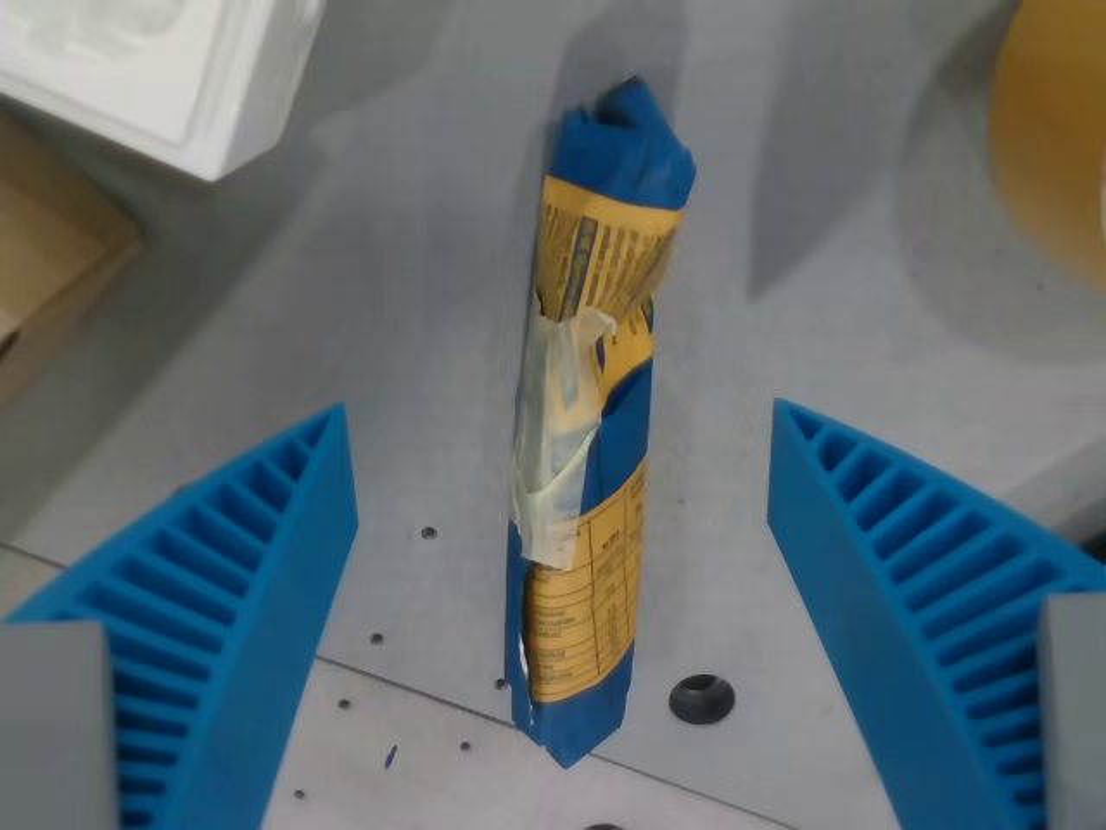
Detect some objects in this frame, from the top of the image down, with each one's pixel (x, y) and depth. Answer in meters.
- white plastic tray: [199, 87]; 0.171 m
- yellow tape roll: [1048, 118]; 0.195 m
- blue and yellow wrapper: [619, 182]; 0.190 m
- brown cardboard box: [63, 242]; 0.196 m

